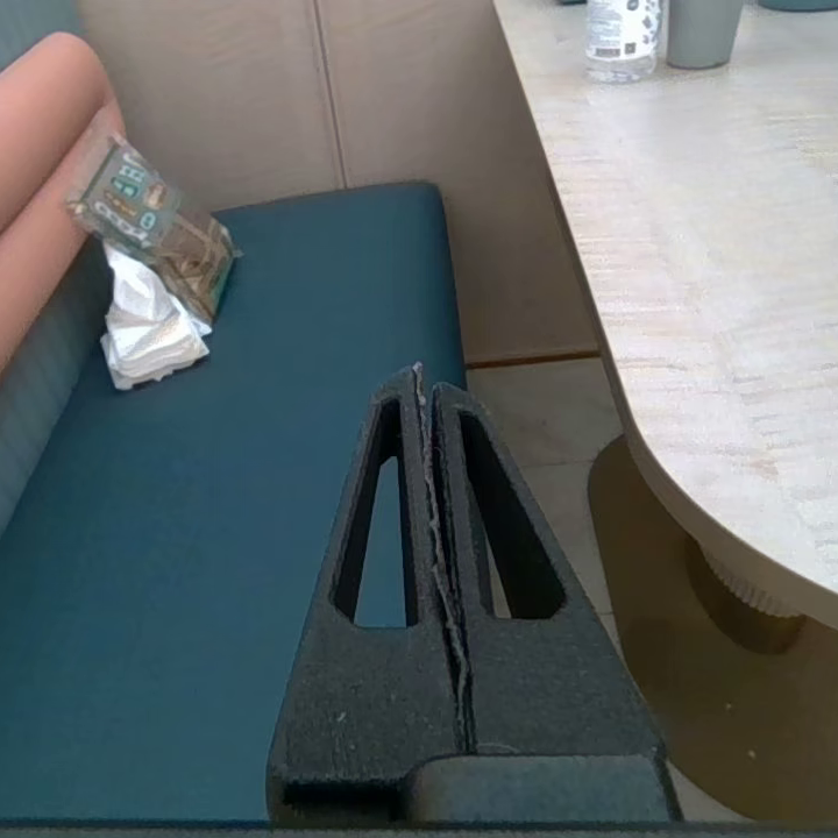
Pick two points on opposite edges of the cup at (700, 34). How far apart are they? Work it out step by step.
Real size ≈ 6.3 cm
Edge pixels: (668, 34), (734, 34)
Size in pixels = 734 - 668 = 66 px
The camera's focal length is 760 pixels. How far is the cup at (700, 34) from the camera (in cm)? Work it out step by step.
Distance = focal length · real size / size in pixels = 760 · 6.3 / 66 = 72.5 cm
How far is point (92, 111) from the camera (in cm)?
113.4
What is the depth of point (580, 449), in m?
1.49
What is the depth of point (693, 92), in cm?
71.3
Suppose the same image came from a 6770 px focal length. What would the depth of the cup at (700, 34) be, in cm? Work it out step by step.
Distance = focal length · real size / size in pixels = 6770 · 6.3 / 66 = 646.2 cm
